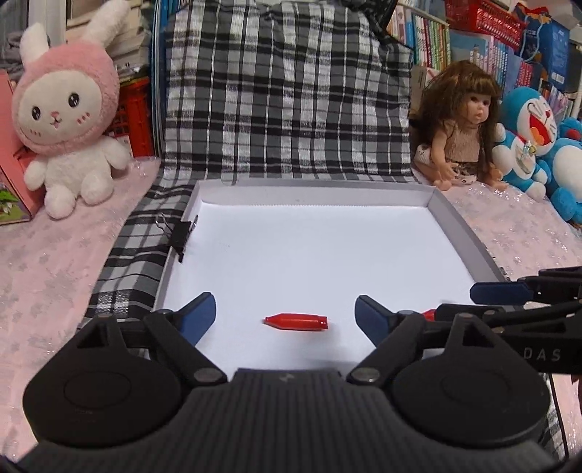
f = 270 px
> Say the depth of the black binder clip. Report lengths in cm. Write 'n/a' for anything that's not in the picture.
22.1
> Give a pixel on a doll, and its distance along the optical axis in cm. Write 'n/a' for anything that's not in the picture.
[462, 123], 37.1 centimetres
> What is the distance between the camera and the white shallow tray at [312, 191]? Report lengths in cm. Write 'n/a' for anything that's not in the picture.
30.9
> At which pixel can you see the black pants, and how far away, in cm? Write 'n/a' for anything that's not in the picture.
n/a
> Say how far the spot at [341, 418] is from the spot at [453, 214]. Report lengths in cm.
30.9
